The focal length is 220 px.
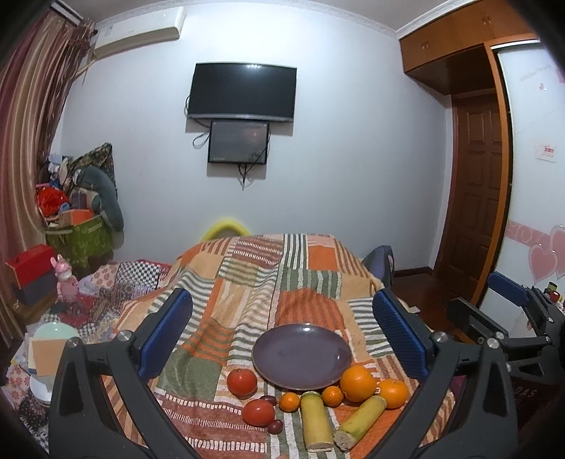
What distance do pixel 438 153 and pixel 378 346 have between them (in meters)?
2.109

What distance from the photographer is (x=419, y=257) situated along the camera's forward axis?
1948 millimetres

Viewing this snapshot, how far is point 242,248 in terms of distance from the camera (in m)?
0.754

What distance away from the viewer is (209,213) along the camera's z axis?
145.3 cm

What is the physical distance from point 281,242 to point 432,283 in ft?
6.029

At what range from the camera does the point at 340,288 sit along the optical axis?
2.157 ft

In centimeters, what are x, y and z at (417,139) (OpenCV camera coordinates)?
(122.9, -80.7, 159.1)

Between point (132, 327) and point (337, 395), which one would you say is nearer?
point (337, 395)

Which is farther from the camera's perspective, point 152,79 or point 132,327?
point 152,79

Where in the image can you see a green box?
(77, 236)

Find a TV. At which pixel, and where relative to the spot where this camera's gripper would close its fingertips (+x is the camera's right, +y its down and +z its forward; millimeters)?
(242, 91), offset (-271, -926, 1077)

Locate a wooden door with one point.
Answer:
(480, 197)

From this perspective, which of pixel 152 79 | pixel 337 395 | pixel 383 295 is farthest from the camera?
pixel 152 79

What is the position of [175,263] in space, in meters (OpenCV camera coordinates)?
(-0.433, 0.142, 0.790)

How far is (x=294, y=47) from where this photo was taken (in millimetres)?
1222

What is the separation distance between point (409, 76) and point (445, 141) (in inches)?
30.04

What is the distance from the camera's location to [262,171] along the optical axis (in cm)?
144.6

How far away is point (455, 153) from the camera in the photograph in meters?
1.567

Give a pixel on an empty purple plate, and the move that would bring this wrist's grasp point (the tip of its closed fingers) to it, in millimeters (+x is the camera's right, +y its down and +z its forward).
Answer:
[302, 355], offset (37, 215, 244)

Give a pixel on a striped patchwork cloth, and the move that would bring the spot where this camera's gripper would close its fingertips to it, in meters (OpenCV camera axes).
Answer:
[282, 282], offset (-0.002, 0.130, 0.510)

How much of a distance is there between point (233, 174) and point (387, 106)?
1.380m

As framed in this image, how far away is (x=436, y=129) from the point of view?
1.602m
